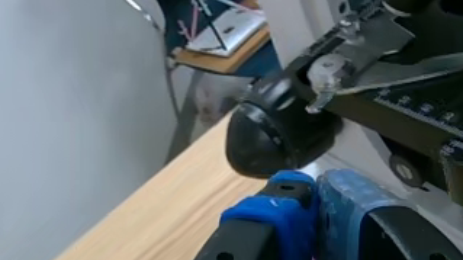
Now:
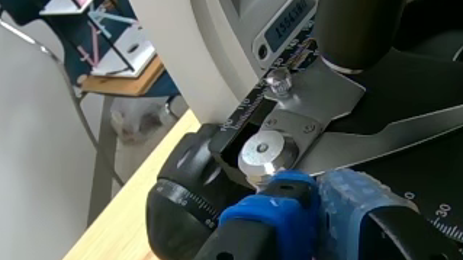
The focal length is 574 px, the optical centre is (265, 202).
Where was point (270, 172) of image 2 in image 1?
[330, 83]
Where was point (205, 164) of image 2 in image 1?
[281, 95]
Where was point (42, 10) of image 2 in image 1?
out of view
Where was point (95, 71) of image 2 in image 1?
[190, 46]
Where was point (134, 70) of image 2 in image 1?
[226, 49]
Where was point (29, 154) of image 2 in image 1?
[117, 113]
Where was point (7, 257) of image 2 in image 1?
[82, 203]
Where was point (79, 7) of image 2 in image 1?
out of view
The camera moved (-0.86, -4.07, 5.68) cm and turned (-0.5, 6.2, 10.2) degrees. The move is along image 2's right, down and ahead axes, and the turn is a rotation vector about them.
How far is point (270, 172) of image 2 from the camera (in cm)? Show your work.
In image 1: (330, 83)
Lens distortion: small
Without the rotation = (330, 83) rotated by (0.5, -6.2, -10.2) degrees = (246, 74)
Shift in y = 74 - 172 = -98 px
Pixels from centre = 74 - 202 = -128 px
Depth = (focal length * move down - pixels from centre * move ahead) / shift = (574 * (-4.07) - (-128) * 5.68) / (-98) = (-2336.18 - (-727.04)) / (-98) = -1609.14 / (-98) = 16.4 cm
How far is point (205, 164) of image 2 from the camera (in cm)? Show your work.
In image 1: (281, 95)
Lens distortion: small
Without the rotation = (281, 95) rotated by (0.5, -6.2, -10.2) degrees = (199, 94)
Shift in y = 94 - 164 = -70 px
Pixels from centre = 94 - 202 = -108 px
Depth = (focal length * move down - pixels from centre * move ahead) / shift = (574 * (-4.07) - (-108) * 5.68) / (-70) = (-2336.18 - (-613.44)) / (-70) = -1722.74 / (-70) = 24.6 cm
